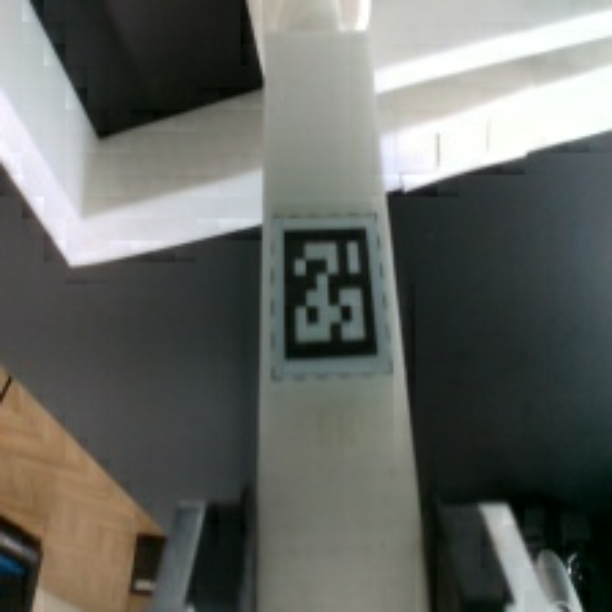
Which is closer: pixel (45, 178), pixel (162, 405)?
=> Pixel (45, 178) is the nearer one.
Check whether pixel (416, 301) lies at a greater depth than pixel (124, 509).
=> No
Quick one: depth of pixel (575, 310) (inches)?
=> Looks like 11.4 inches.
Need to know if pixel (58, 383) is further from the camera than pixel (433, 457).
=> No
